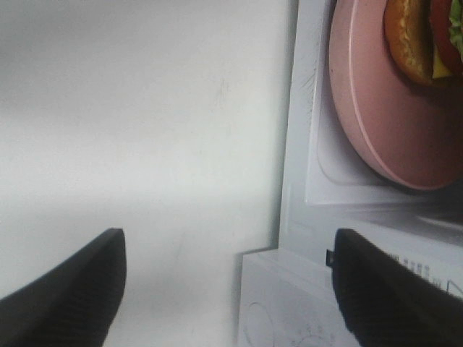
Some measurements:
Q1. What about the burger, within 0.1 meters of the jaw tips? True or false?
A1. false

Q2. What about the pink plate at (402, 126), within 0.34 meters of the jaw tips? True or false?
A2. true

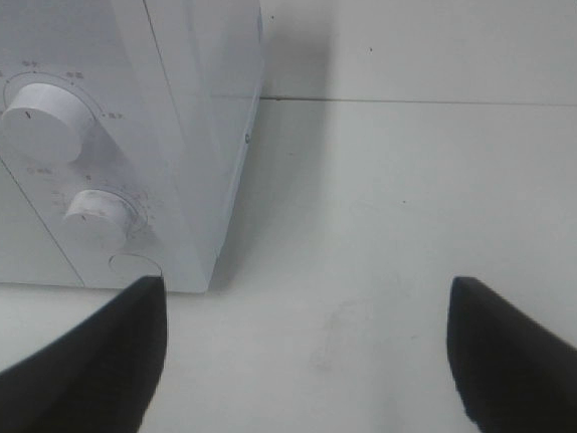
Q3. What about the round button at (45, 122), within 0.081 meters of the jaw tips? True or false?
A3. false

